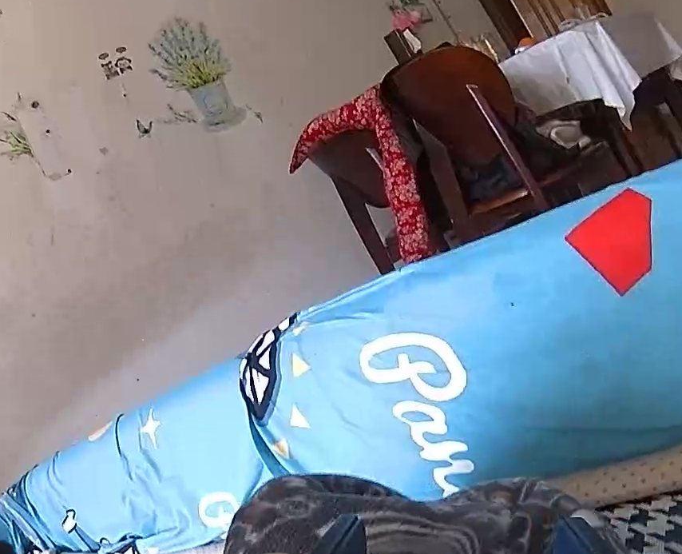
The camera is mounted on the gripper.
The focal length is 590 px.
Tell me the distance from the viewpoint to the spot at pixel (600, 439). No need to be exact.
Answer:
35 centimetres
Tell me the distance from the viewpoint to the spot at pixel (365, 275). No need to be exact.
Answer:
211 centimetres
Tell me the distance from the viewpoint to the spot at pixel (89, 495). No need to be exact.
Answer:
76 centimetres
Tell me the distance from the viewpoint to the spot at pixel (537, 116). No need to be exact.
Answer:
169 centimetres
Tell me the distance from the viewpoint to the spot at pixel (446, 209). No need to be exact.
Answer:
160 centimetres
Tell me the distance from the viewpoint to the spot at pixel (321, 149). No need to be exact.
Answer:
178 centimetres
